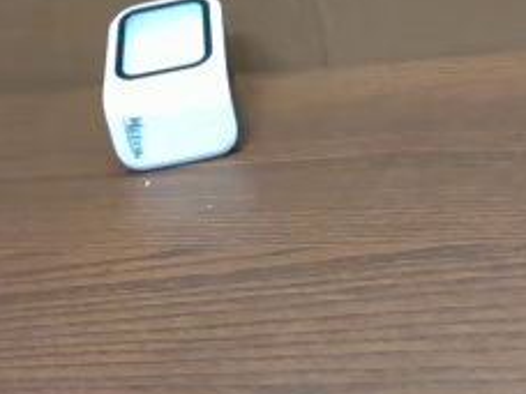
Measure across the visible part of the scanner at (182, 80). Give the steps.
True size ~ 9.2 cm
Opposite edges: (102, 93), (230, 73)
Size in the image = sqrt((230 - 102)**2 + (93 - 73)**2) = 130 px
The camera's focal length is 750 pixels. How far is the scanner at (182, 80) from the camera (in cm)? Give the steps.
Depth = focal length * true size / size in the image = 750 * 9.2 / 130 = 53.1 cm
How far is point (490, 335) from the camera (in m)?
0.344
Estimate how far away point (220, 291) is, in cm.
40.6
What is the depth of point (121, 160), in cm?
56.6
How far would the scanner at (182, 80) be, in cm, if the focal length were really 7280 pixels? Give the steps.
Depth = focal length * true size / size in the image = 7280 * 9.2 / 130 = 515.2 cm
